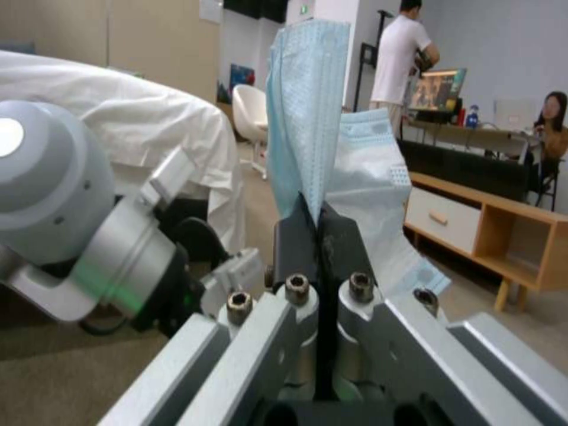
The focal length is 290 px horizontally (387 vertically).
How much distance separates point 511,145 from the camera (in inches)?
102.72

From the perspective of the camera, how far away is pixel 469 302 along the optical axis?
1413mm

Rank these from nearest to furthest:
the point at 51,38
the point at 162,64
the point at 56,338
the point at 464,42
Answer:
the point at 56,338 < the point at 51,38 < the point at 162,64 < the point at 464,42

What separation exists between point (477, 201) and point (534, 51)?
3317 millimetres

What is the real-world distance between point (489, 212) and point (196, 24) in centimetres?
359.9

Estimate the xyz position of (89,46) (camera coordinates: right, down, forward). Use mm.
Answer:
(-2201, -1405, 3219)

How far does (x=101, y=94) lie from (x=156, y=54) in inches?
129.38

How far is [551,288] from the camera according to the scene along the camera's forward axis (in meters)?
1.293

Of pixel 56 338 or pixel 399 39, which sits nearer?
pixel 56 338

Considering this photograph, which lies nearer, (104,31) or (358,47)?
(104,31)

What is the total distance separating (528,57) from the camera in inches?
143.34

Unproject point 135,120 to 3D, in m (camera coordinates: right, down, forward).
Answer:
(-0.377, -0.175, 0.726)

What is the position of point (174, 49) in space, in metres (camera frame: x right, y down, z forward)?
(-1.385, -1.545, 3.612)

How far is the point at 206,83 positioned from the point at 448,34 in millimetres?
3615

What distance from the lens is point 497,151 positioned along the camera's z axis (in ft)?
8.895

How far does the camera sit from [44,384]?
65.0 centimetres

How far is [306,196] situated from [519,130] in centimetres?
325.4

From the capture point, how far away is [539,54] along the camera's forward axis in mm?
3545

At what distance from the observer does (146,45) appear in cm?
346.6

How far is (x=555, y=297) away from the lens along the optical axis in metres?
1.677

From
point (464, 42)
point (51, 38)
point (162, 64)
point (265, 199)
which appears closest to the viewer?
point (265, 199)

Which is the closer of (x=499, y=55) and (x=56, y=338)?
(x=56, y=338)

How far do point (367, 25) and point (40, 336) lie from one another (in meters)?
4.506
